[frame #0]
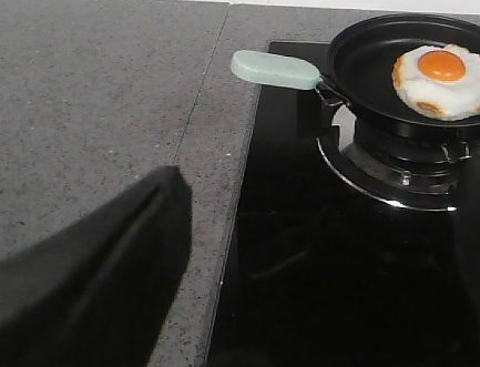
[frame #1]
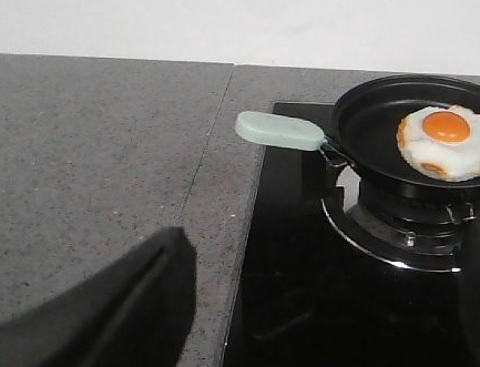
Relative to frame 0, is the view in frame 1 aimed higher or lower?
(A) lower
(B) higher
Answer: (B)
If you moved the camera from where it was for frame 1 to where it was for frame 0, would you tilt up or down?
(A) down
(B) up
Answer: (A)
